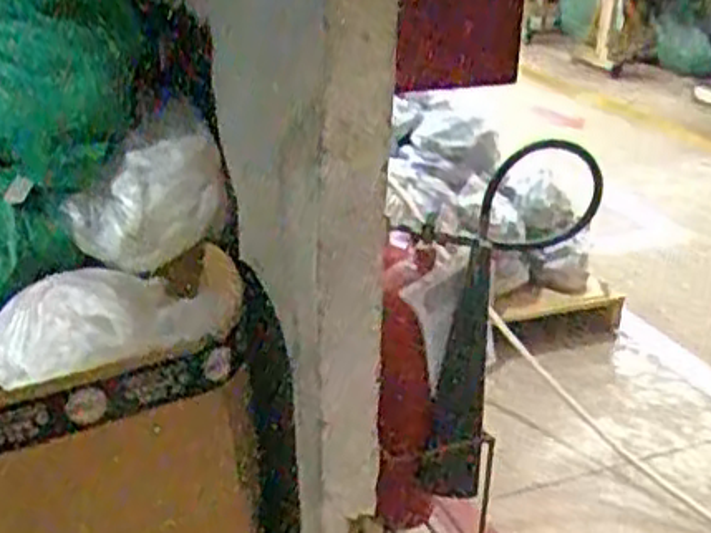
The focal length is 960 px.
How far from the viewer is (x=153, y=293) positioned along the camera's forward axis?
170.7cm

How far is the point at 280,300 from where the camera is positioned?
1.556m

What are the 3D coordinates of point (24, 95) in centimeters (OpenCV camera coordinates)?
(-63.0, -32.6, 184.0)

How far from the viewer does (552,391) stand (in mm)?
2514

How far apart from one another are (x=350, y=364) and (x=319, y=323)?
3.13 inches

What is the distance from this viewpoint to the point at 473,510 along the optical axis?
6.017 feet

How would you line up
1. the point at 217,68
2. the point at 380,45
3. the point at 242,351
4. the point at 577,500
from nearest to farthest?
the point at 380,45 < the point at 242,351 < the point at 217,68 < the point at 577,500

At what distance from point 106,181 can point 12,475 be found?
55.4 cm

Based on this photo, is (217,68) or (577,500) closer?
(217,68)

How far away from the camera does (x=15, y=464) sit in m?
1.584

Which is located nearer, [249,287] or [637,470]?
[249,287]

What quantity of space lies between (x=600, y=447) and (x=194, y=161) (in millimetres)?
1296

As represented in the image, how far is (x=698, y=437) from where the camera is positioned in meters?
2.471

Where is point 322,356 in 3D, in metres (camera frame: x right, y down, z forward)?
(-0.051, 0.140, 1.489)

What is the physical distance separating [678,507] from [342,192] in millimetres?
1317

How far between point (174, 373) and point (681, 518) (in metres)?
1.299

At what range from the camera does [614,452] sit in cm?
243.0

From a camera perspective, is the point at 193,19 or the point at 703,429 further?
the point at 703,429

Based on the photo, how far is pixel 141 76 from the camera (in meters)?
1.848

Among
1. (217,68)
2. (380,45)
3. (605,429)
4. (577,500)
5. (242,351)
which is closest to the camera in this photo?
(380,45)

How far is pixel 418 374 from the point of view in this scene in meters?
1.769

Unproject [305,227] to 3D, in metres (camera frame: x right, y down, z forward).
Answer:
(-0.077, -0.060, 1.484)

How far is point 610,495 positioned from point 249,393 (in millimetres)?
1059
